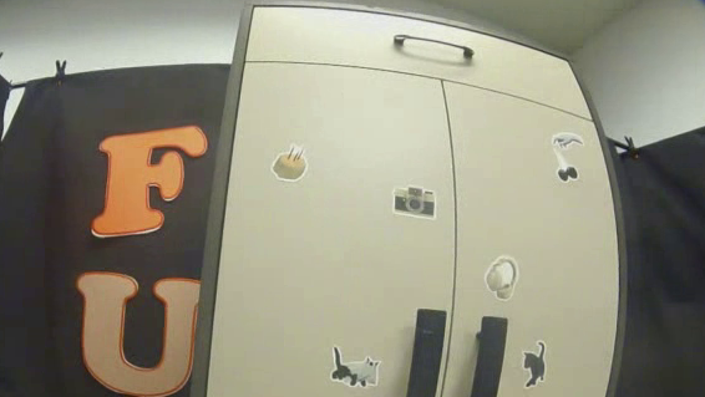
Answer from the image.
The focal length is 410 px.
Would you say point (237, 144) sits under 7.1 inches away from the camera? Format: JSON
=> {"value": false}
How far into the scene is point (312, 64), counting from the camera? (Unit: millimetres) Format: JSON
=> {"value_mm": 509}
